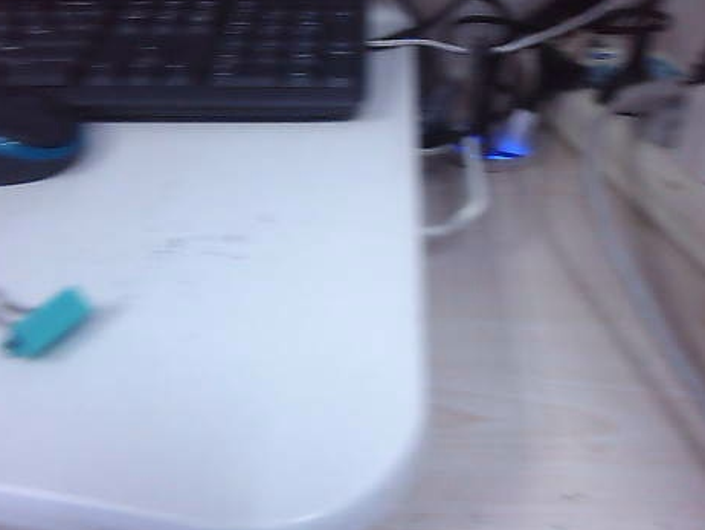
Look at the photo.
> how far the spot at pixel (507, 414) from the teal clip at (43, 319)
It comes to 17.6 cm.
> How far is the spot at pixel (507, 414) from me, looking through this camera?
Depth: 27.8 cm.
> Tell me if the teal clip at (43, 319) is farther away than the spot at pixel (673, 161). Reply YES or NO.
NO
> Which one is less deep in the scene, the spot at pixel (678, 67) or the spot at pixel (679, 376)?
That's the spot at pixel (679, 376).
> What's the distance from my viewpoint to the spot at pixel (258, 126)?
About 36.0 cm from the camera.
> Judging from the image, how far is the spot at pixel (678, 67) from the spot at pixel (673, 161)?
Just about 12.7 cm.
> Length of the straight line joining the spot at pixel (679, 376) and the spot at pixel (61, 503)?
About 24.2 cm.
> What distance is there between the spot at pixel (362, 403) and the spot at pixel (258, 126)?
That's roughly 19.7 cm.
